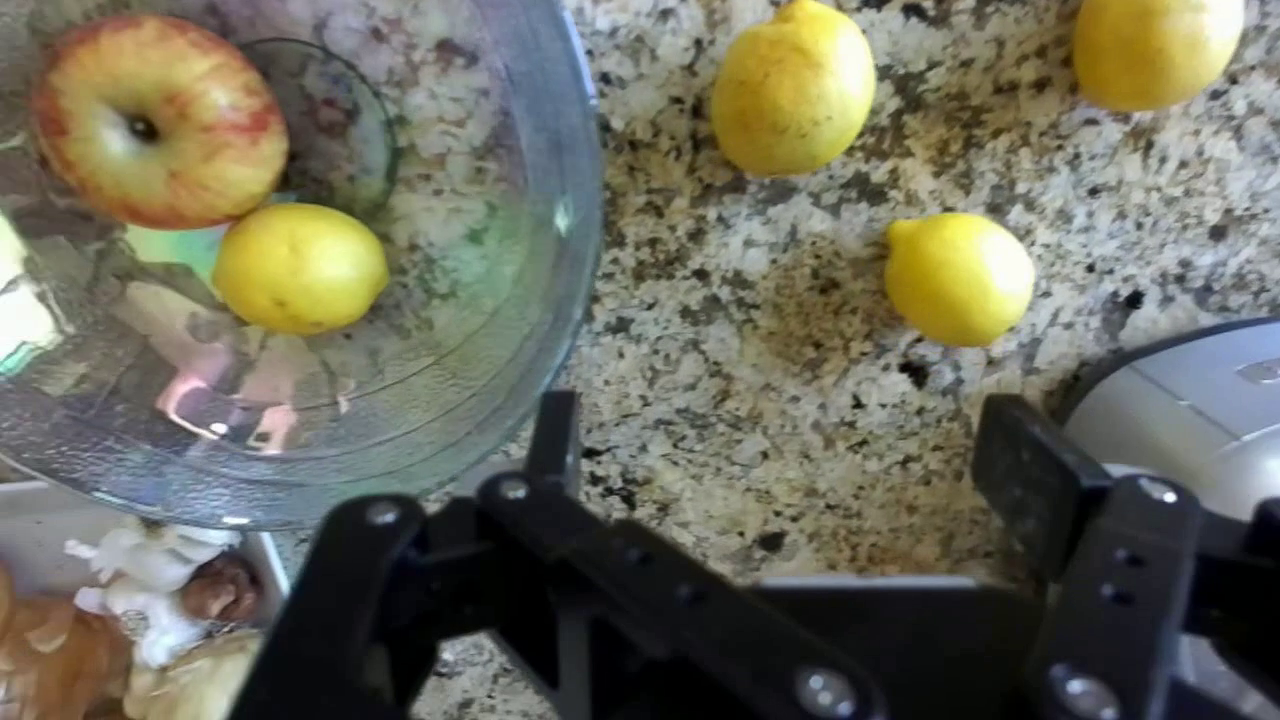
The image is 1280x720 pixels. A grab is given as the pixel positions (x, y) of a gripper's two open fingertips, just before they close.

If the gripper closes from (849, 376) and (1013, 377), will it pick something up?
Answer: No

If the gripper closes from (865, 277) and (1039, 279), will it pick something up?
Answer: Yes

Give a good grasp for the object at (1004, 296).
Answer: [[893, 341], [1015, 207]]

